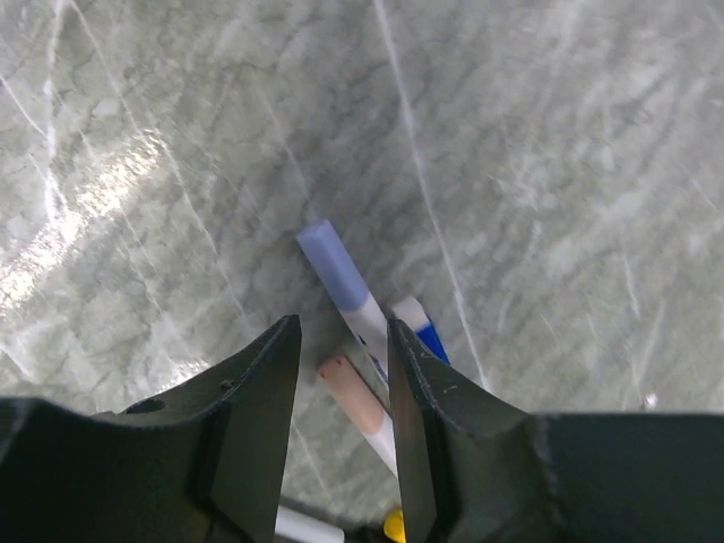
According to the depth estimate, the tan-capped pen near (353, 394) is sixteen centimetres from the camera.
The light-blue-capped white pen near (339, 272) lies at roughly fifteen centimetres from the camera.
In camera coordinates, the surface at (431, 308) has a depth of seventeen centimetres.
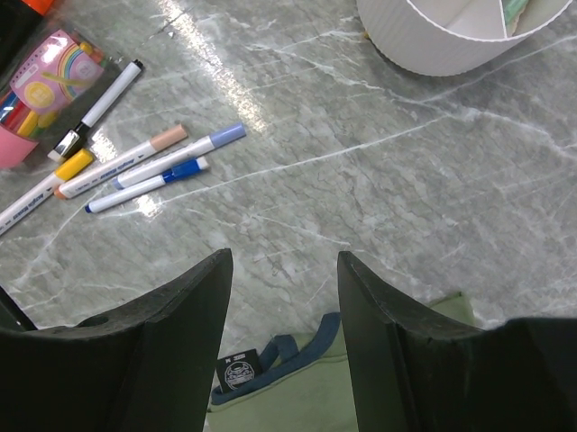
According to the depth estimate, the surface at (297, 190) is thirty-two centimetres from the camera.
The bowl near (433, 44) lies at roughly twenty-five centimetres from the camera.
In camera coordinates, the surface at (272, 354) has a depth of thirty-two centimetres.
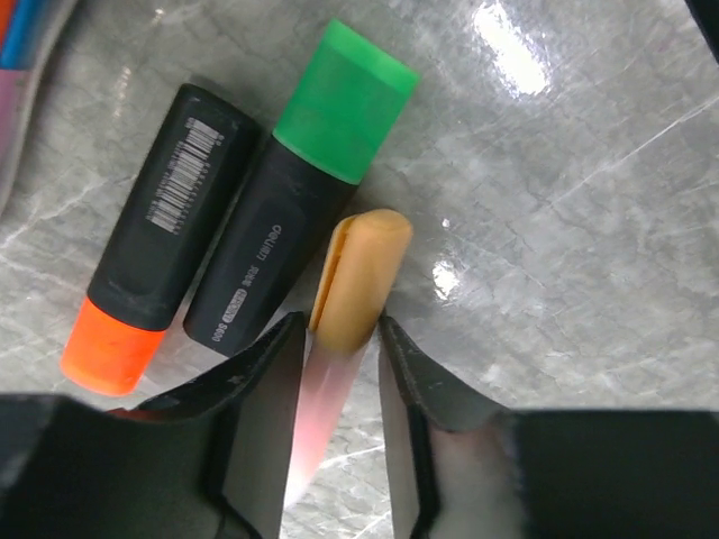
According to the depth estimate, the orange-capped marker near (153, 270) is thirteen centimetres from the camera.
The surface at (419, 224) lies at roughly fourteen centimetres from the camera.
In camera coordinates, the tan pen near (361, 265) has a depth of twelve centimetres.
